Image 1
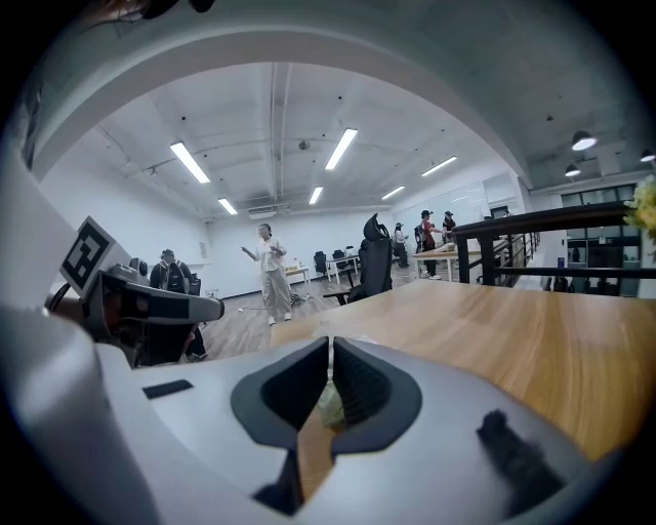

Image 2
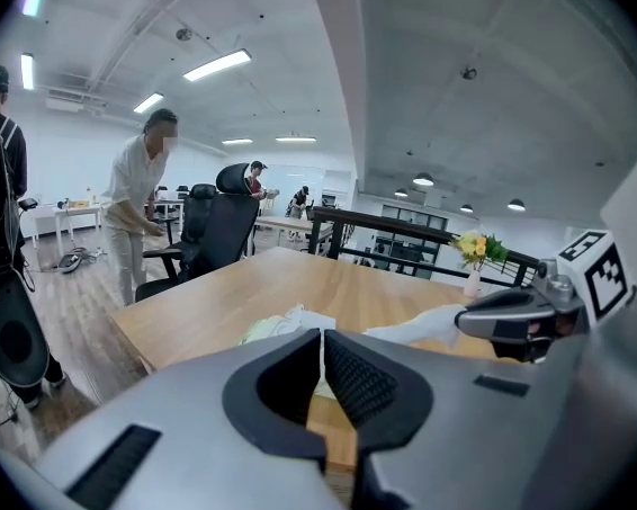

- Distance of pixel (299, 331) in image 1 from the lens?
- I'd say 1.6 ft.
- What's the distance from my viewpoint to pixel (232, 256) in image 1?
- 16.2 ft from the camera.
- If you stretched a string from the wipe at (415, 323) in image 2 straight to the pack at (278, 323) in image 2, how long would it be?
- I get 0.6 ft.
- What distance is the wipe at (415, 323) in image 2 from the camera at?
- It's roughly 0.6 ft from the lens.
